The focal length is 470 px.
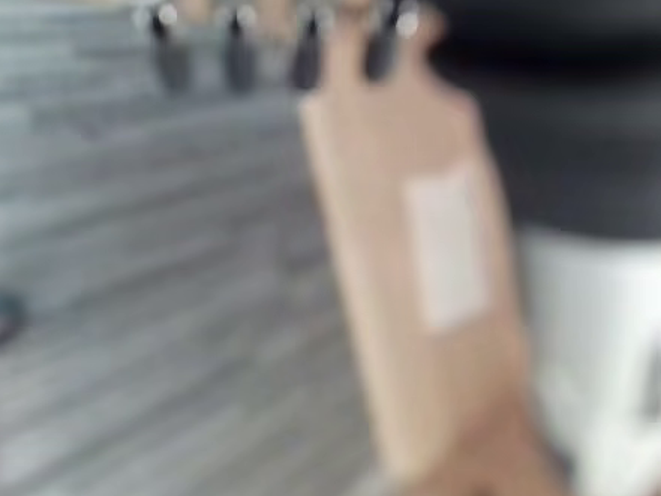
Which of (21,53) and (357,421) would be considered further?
(357,421)

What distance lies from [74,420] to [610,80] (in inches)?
23.93

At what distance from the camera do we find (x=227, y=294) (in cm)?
65.3

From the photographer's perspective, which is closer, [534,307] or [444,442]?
[534,307]

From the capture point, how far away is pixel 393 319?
79.3 cm

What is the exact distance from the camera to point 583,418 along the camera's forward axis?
180mm

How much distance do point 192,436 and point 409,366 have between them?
37.5 cm

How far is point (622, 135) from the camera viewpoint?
0.088 meters

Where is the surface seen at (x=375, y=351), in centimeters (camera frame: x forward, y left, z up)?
(80.3, -7.3, -17.3)

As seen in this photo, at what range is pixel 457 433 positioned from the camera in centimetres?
83.3

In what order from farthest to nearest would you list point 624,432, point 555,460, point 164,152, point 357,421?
point 357,421, point 164,152, point 555,460, point 624,432

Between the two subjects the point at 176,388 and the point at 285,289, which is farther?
the point at 285,289

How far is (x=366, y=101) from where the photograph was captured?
0.769 m

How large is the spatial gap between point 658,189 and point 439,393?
2.668ft

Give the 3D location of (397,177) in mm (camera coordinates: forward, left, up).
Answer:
(810, -113, 121)

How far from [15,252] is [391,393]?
1.965ft

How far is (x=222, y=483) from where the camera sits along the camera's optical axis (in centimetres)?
64.4

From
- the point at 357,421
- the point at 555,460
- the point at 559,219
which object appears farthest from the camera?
the point at 357,421

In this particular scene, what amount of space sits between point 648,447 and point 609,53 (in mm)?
166

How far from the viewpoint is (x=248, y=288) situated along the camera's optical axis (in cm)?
67.5

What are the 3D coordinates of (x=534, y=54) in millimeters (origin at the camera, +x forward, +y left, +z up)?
(89, -37, 35)

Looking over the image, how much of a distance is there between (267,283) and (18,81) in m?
0.408

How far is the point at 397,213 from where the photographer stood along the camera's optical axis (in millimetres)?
809
